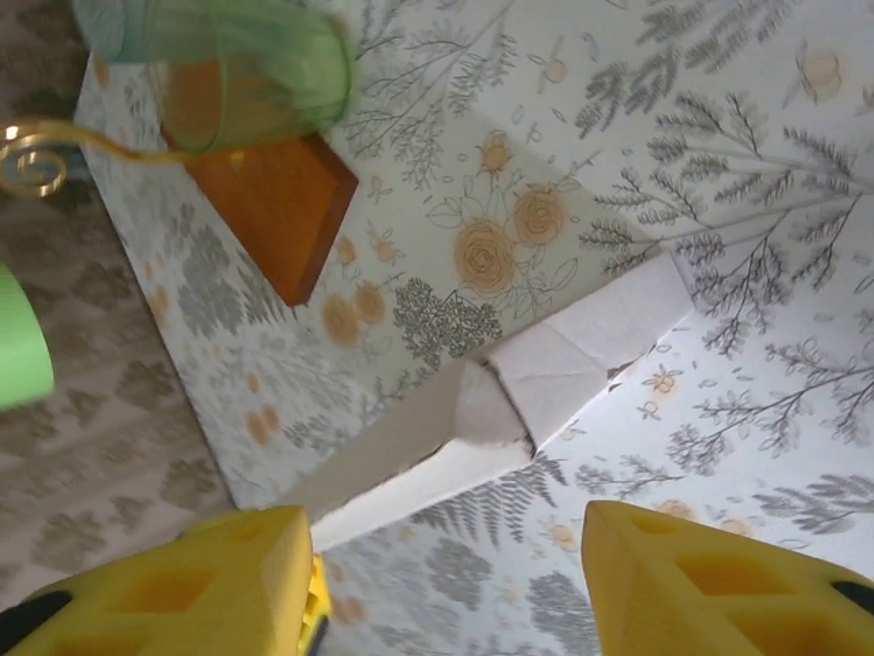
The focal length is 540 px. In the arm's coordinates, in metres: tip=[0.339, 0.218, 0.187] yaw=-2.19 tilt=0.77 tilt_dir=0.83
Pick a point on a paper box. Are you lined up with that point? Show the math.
Paper box: pixel (478, 422)
Where the gripper would land if lowered vertically: (741, 304)
Gap right in the picture: about -0.019 m
Gap up in the picture: about 0.000 m
Picture right, in the arm's axes = (cos(yaw), sin(yaw)) = (cos(-2.19), sin(-2.19)) = (-0.580, -0.814)
Picture up, in the arm's axes = (-sin(yaw), cos(yaw)) = (0.814, -0.580)
Move = gap right * picture right + gap up * picture up = -0.019 * (-0.580, -0.814) + 0.000 * (0.814, -0.580) = (0.011, 0.015) m
Target = tip + move = (0.339, 0.218) + (0.011, 0.015) = (0.350, 0.233) m
Distance to move = sqrt(0.011^2 + 0.015^2) = 0.019 m
Lined up (within 0.02 m)? 0.019 < 0.02, so yes
